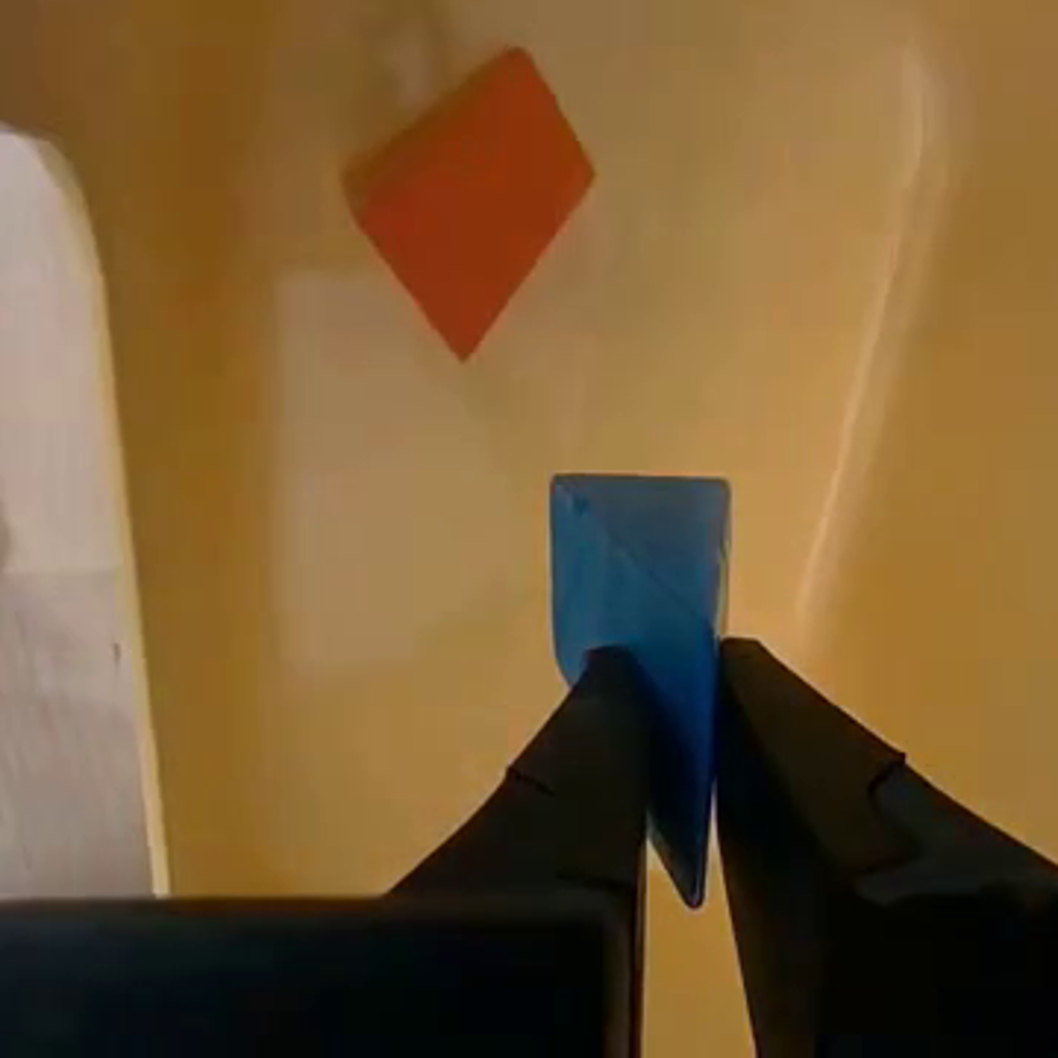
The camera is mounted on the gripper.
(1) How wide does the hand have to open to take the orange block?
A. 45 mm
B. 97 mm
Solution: A. 45 mm
